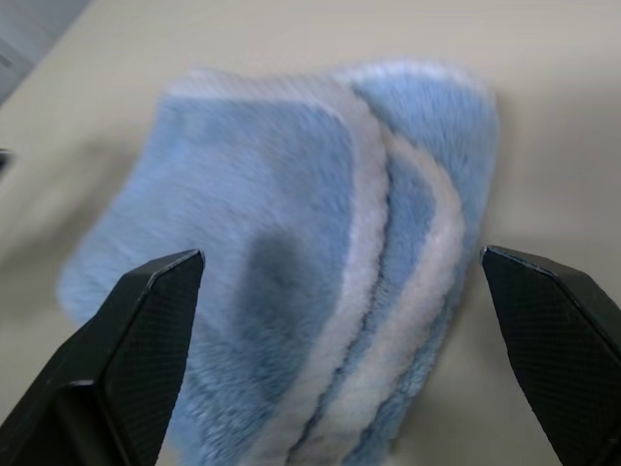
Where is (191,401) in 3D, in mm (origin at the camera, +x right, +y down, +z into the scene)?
(-31, 44, 103)

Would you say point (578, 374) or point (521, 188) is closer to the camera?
point (578, 374)

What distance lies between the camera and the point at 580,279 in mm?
72

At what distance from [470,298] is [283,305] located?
49 mm

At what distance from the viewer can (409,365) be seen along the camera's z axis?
0.316 ft

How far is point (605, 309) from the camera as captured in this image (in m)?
0.07

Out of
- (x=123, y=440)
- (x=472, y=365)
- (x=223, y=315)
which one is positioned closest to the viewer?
(x=123, y=440)

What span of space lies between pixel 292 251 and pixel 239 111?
0.07 meters

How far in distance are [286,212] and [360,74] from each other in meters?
0.05

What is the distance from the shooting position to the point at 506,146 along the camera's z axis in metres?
0.11

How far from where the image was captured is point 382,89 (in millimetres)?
127

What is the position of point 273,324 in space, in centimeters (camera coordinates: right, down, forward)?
(-1.0, 2.5, 11.0)

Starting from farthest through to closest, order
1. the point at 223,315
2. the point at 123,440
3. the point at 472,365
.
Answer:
1. the point at 223,315
2. the point at 472,365
3. the point at 123,440

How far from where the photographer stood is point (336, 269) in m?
0.11

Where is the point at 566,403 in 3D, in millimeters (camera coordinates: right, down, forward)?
(45, 30, 70)

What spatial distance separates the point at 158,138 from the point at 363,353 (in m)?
0.14

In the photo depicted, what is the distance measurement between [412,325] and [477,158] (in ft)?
0.16

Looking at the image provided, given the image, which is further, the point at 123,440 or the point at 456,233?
the point at 456,233

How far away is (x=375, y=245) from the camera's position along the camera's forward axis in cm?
10.4

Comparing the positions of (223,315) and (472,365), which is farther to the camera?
(223,315)

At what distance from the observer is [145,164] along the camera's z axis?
0.18 m

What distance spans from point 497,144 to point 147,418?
0.11 metres

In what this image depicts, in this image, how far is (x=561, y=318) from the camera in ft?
0.23
